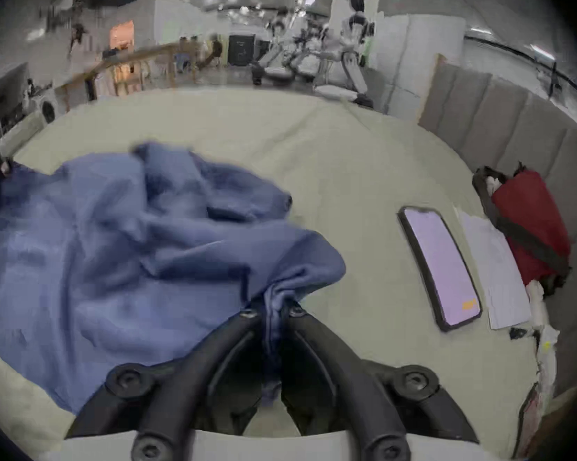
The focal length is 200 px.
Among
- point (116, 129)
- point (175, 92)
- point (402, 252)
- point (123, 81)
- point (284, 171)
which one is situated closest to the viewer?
point (402, 252)

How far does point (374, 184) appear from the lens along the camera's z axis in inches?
10.52

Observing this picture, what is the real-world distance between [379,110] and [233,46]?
6060 mm

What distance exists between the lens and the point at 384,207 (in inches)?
9.28

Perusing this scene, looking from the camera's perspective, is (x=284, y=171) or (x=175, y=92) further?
(x=175, y=92)

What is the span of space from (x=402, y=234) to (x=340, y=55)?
2.33 metres

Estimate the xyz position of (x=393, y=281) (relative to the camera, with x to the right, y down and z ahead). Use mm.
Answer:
(99, 49, 167)

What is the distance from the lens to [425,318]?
145 mm

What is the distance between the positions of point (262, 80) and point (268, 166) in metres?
3.45

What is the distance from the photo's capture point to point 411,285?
16.7 centimetres

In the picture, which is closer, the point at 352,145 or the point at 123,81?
the point at 352,145

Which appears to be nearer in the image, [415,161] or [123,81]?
[415,161]

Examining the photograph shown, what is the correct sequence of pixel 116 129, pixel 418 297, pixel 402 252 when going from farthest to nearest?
pixel 116 129
pixel 402 252
pixel 418 297

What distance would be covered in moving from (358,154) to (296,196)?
189mm

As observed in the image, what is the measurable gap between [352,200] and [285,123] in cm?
25.5

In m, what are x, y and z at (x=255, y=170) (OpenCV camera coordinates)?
(-0.042, -0.077, 0.244)

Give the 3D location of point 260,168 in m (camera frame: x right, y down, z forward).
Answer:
(-0.036, -0.082, 0.249)

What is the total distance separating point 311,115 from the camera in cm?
45.1

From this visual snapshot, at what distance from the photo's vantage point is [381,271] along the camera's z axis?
0.17 meters

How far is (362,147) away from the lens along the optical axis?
35.2 cm

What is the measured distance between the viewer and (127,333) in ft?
0.26

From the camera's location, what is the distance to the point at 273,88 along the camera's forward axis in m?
2.81

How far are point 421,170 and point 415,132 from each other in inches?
14.29
